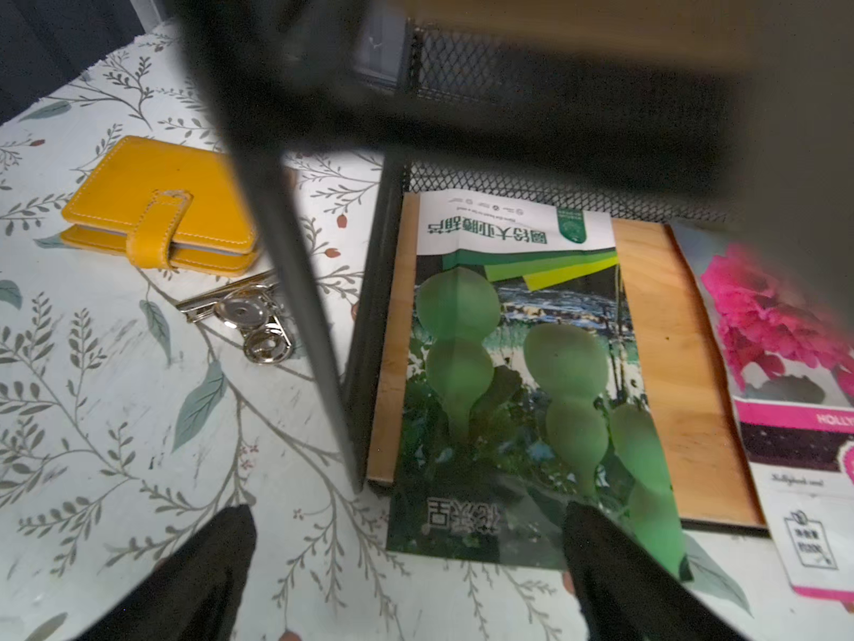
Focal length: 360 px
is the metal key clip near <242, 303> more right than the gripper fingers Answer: No.
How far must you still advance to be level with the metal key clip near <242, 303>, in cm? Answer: 10.9 cm forward.
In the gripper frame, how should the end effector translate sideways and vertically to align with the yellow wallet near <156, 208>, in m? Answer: It's 0.132 m to the left and 0.051 m up in the gripper's frame.
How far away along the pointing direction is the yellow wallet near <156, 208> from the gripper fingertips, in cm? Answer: 13.5 cm from the fingertips.
